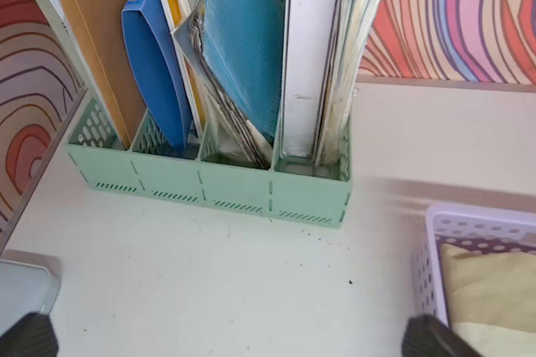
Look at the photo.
Prompt: Along the approach axis, how far is the green file organiser located at 212,196 ahead of the jaws?
Response: Approximately 295 mm

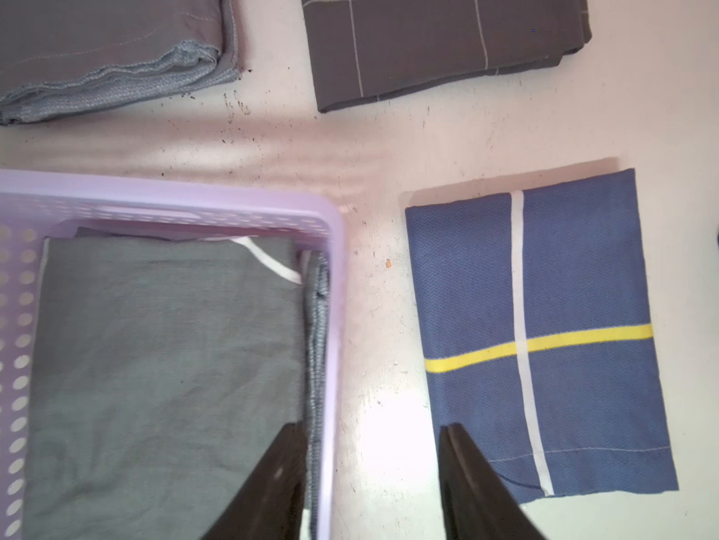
Prompt: Along the approach axis, how far is the pillowcase located at 167,351 ahead of the jaws?
Response: Approximately 89 mm

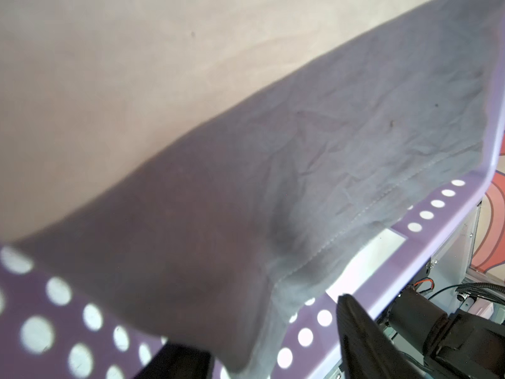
Prompt: Along the approach axis, how far is the pillowcase located at 334,165 ahead of the jaws?
Response: Approximately 21 mm

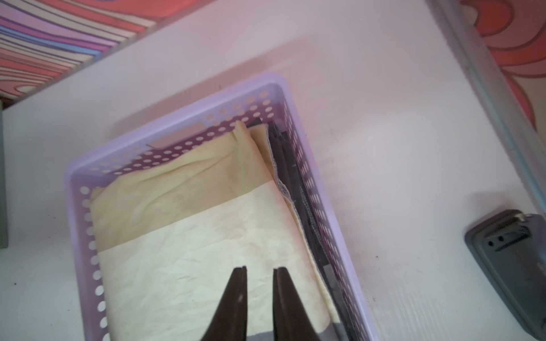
Prompt: Along the approach axis, how far is the cream pillowcase located at 192,280 ahead of the jaws?
Response: Approximately 50 mm

